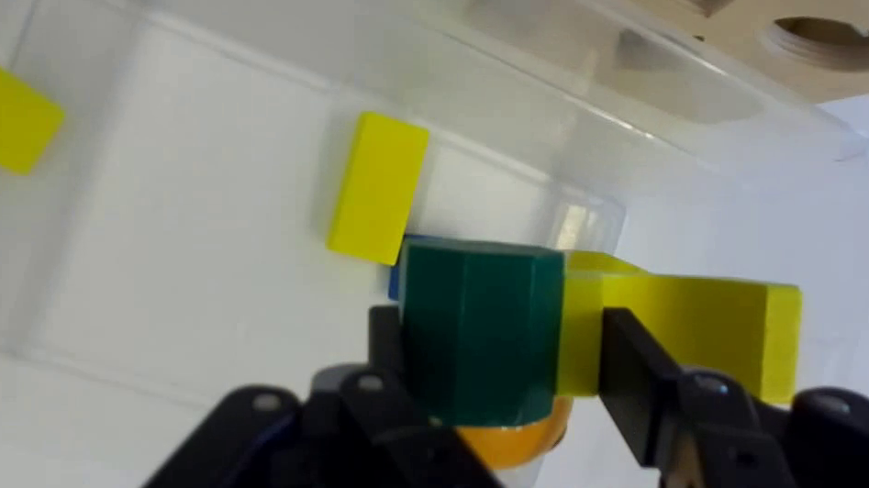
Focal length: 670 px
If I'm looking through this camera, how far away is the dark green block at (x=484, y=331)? About 14.9 centimetres
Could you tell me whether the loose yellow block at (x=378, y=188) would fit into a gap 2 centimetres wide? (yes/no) No
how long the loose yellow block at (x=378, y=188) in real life About 6.0 centimetres
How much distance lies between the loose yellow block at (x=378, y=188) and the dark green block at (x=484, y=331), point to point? About 14.3 centimetres
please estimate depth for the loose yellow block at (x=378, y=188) About 28.2 centimetres
